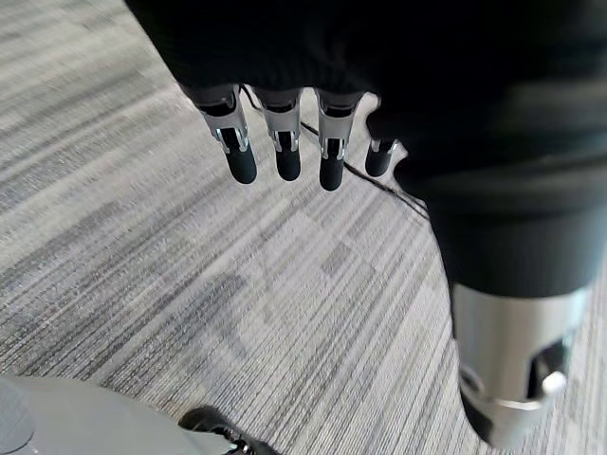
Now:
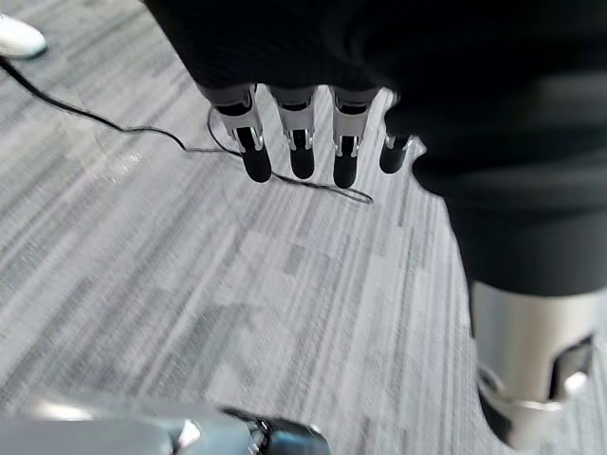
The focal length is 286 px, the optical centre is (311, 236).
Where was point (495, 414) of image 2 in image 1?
on the gripper
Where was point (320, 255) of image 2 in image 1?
[365, 264]
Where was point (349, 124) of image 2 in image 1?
moved
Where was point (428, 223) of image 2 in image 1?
hidden
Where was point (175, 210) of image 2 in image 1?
hidden
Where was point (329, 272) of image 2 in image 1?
[371, 287]
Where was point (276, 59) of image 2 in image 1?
on the gripper
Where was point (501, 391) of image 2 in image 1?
on the gripper
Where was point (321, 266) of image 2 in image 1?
[364, 278]
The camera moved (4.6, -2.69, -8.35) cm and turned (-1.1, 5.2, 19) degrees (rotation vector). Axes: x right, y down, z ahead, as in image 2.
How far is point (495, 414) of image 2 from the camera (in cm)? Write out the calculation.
Match in image 1: it moves with the camera, so can't triangulate
Depth ≈ 8.1 cm
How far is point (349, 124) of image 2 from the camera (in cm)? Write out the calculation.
Match in image 1: it moved, so can't triangulate
Depth ≈ 16.3 cm
